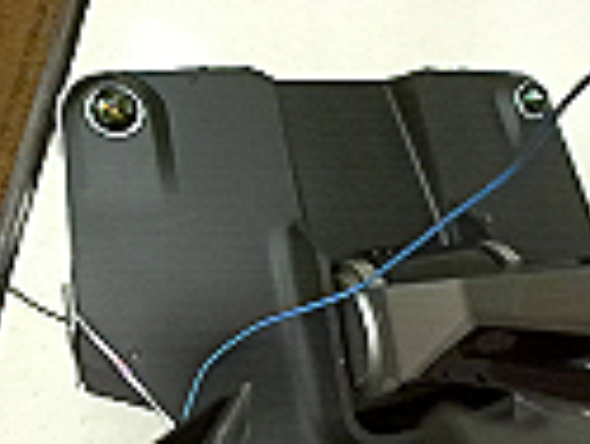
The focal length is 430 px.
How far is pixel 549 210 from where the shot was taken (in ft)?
1.789

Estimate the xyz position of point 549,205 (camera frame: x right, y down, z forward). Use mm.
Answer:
(331, -22, 547)

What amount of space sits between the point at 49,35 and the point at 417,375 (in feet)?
2.438

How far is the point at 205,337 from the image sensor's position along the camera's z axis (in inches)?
15.20

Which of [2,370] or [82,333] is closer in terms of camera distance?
[82,333]

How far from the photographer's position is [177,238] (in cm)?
41.0

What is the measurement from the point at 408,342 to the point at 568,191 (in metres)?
0.394

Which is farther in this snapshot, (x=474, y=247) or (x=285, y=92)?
(x=285, y=92)

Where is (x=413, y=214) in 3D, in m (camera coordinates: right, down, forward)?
(0.146, -0.009, 0.524)

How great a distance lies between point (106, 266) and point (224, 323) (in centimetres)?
11.8

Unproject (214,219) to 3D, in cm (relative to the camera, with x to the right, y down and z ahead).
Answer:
(-7.8, -0.2, 42.0)

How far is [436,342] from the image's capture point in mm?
290

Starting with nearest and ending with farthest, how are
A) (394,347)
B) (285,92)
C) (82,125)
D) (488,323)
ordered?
(488,323)
(394,347)
(82,125)
(285,92)

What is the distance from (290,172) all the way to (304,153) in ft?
0.209

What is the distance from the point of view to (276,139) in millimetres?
458

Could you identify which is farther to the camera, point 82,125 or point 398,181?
point 398,181

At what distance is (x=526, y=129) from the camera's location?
0.572 meters

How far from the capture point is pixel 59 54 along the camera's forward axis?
2.307 ft

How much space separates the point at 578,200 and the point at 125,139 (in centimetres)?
56.2

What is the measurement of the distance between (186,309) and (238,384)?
81 millimetres

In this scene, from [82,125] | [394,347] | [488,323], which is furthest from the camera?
[82,125]

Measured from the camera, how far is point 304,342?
0.386m

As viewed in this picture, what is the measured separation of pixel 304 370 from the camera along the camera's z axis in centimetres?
38.2
